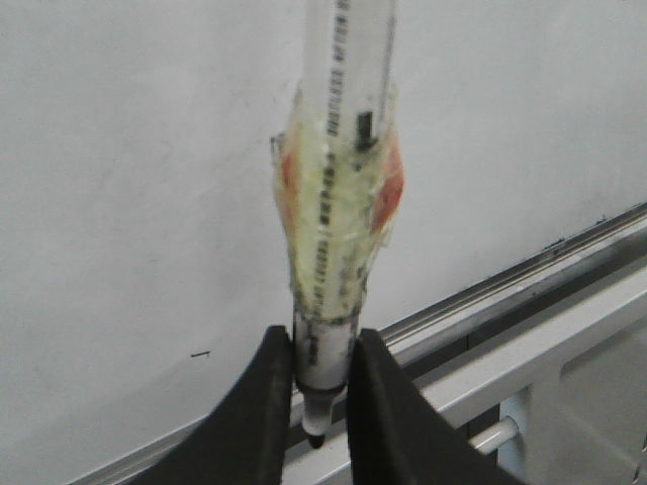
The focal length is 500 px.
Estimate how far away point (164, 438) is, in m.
0.16
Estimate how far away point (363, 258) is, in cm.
9.9
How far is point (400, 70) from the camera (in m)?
0.14
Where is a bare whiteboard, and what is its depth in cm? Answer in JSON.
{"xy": [143, 108], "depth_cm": 11.8}
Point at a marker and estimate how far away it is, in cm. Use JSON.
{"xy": [340, 179], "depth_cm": 8.8}
